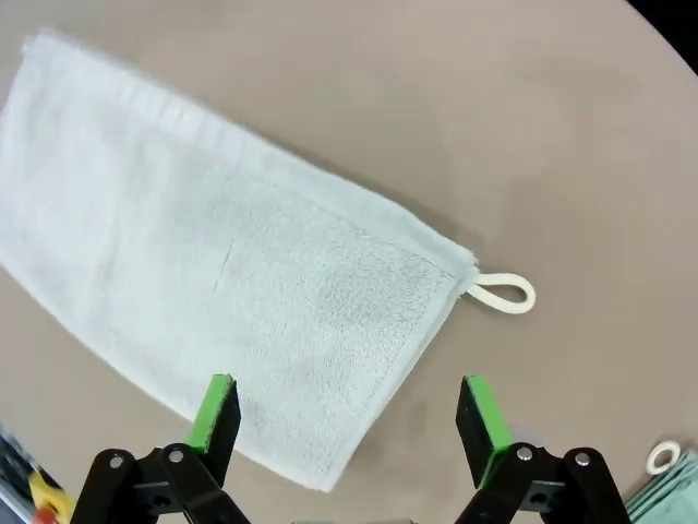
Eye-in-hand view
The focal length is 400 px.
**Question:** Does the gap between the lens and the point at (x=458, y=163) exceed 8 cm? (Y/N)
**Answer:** Y

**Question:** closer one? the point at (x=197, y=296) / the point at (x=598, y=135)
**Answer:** the point at (x=598, y=135)

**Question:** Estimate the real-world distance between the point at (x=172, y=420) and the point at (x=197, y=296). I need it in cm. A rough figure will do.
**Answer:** 10 cm

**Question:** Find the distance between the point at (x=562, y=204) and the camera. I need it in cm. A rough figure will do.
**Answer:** 19 cm

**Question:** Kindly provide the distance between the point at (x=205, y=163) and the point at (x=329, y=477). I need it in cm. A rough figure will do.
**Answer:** 21 cm

